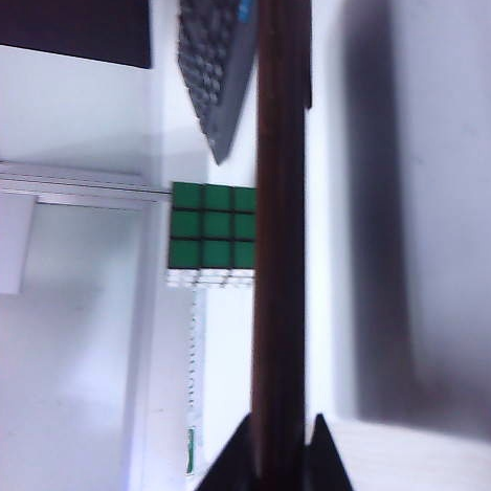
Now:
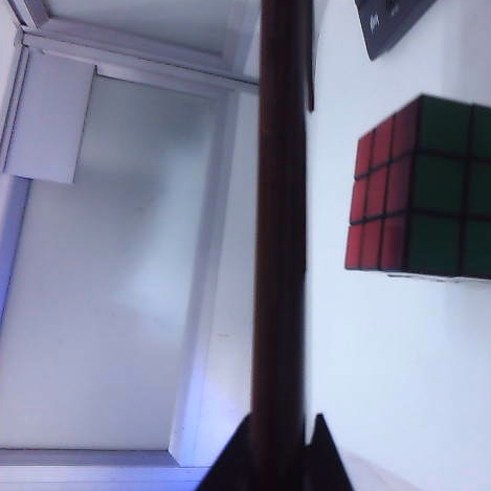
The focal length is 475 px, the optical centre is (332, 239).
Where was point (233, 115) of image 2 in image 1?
[157, 220]
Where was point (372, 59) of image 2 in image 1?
[218, 164]
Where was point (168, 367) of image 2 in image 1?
[110, 448]
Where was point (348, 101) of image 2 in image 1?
hidden
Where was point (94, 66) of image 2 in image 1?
[35, 196]
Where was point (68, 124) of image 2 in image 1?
[13, 245]
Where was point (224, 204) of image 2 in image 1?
[153, 295]
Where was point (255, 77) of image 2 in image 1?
[173, 189]
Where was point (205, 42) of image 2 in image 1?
[127, 166]
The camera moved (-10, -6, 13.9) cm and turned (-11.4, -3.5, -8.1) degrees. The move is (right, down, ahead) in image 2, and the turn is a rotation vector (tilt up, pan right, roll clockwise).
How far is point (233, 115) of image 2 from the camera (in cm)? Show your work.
In image 1: (157, 220)
Lens distortion: small
Corrected for the turn = (157, 220) rotated by (11.4, 3.5, 8.1) degrees = (195, 102)
Parallax in x = 195 − 233 = -38 px
Pixels from centre = 195 − 332 = -137 px
Depth = (focal length × move right − pixels from centre × move ahead) ÷ parallax = (475 × (-10) − (-137) × 13.9) ÷ (-38) = (-4750 − (-1904.3)) ÷ (-38) = -2845.7 ÷ (-38) = 74.9 cm
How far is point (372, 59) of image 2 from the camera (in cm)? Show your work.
In image 1: (218, 164)
Lens distortion: small
Corrected for the turn = (218, 164) rotated by (11.4, 3.5, 8.1) degrees = (262, 50)
Parallax in x = 262 − 372 = -110 px
Pixels from centre = 262 − 332 = -70 px
Depth = (focal length × move right − pixels from centre × move ahead) ÷ parallax = (475 × (-10) − (-70) × 13.9) ÷ (-110) = (-4750 − (-973)) ÷ (-110) = -3777 ÷ (-110) = 34.3 cm
